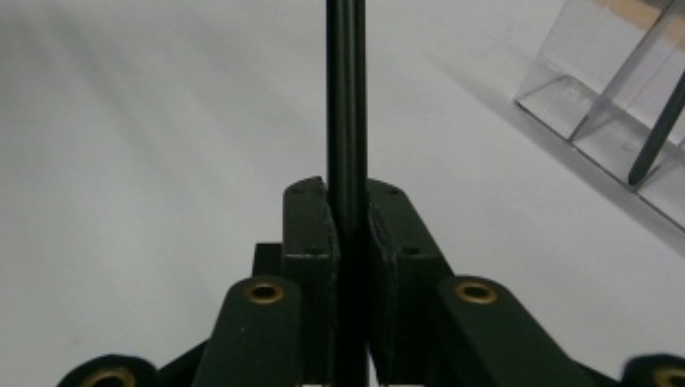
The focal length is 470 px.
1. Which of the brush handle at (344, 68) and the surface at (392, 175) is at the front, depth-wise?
The brush handle at (344, 68).
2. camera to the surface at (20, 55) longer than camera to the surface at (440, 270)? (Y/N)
Y.
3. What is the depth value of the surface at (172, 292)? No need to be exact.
About 0.19 meters.
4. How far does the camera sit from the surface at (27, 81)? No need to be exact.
About 0.25 meters.
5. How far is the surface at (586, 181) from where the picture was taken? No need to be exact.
About 0.27 meters.
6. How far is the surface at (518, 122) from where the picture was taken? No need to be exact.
About 0.29 meters.
